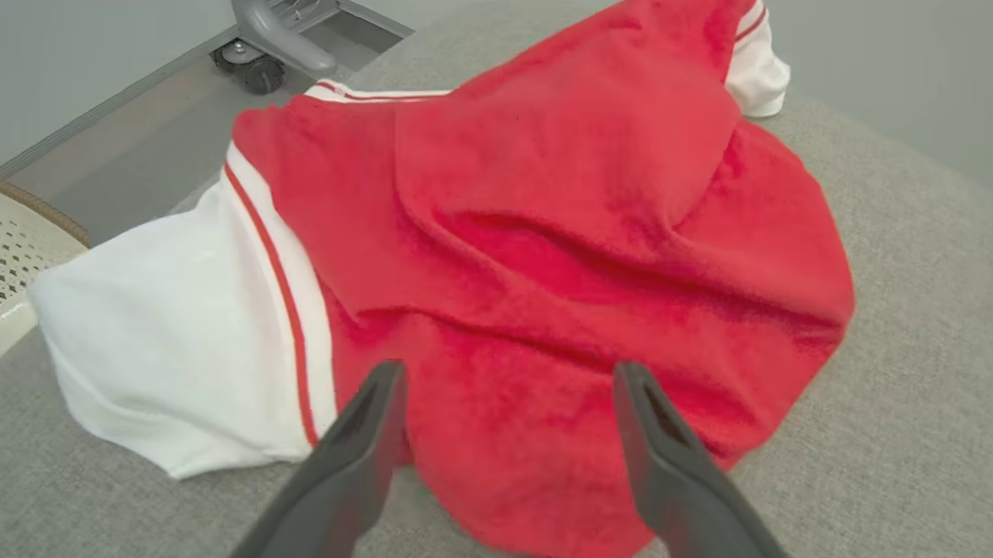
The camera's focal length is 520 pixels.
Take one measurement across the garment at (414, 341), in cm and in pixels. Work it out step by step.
True span ≈ 25.4 cm
Edge pixels: (105, 439), (829, 211)
Apparent span = √((829 − 105)² + (439 − 211)²) = 759 px
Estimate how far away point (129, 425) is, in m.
0.154
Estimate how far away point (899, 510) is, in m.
0.167
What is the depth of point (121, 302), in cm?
16.4
